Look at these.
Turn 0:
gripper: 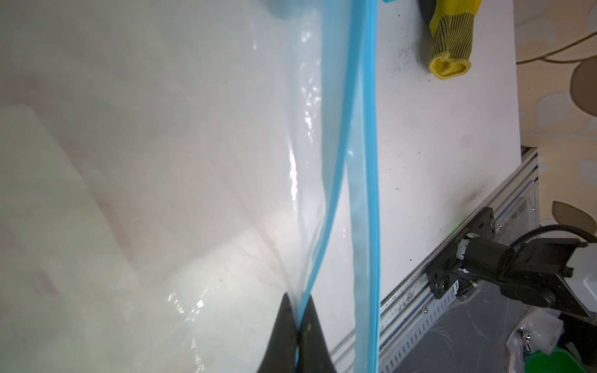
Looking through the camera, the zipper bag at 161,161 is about 18 cm away.
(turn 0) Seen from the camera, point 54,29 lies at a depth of 14 cm.
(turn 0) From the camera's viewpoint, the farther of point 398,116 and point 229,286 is point 398,116.
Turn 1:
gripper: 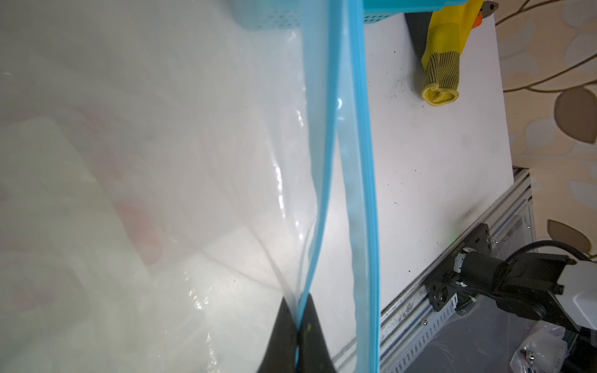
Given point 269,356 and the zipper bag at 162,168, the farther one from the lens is the zipper bag at 162,168.
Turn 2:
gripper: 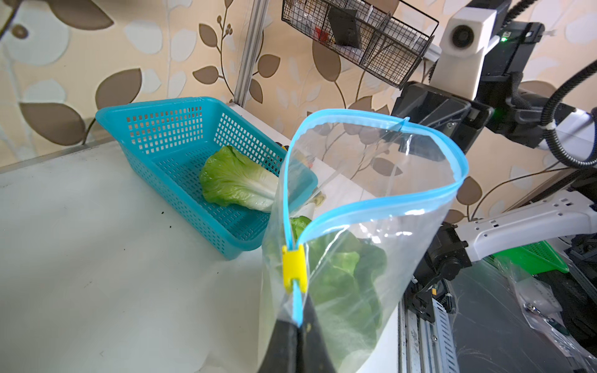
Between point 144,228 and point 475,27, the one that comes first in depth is point 475,27.
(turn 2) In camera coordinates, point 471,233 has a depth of 43 cm.
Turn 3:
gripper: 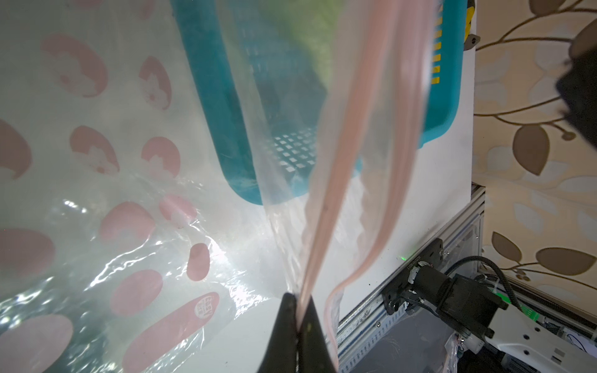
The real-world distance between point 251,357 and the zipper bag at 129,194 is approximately 27 cm.
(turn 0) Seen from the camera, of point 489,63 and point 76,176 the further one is point 489,63.
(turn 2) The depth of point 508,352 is 48 cm.
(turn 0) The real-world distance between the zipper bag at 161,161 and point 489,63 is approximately 52 cm.
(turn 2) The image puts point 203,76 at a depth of 63 cm.
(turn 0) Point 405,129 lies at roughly 30 cm from the camera.
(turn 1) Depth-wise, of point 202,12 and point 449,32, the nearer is point 202,12.
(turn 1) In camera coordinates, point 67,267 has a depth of 18 cm.
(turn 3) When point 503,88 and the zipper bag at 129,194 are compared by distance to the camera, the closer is the zipper bag at 129,194.
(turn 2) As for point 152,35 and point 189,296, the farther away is point 152,35.
